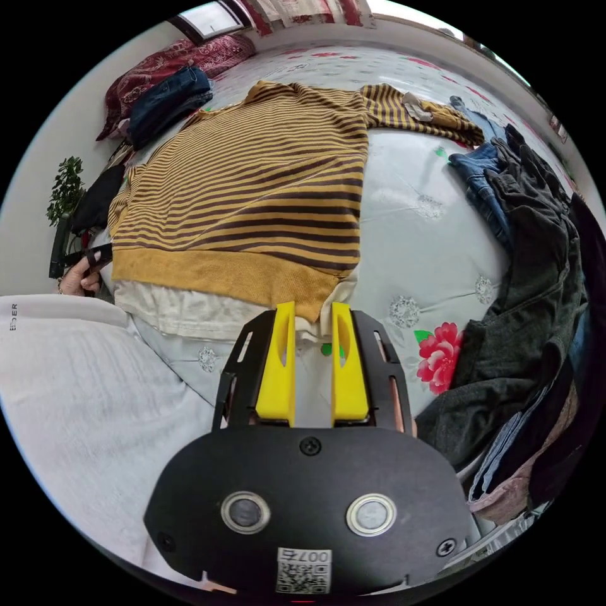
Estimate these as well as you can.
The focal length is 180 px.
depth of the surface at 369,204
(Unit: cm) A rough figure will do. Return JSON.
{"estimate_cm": 18}
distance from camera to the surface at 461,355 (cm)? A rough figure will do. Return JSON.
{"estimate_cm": 15}
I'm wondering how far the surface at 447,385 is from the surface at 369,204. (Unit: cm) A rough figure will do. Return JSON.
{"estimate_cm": 23}
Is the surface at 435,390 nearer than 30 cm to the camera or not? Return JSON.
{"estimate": true}
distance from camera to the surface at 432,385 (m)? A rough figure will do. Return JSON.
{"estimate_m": 0.16}
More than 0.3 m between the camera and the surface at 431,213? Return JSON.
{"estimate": false}
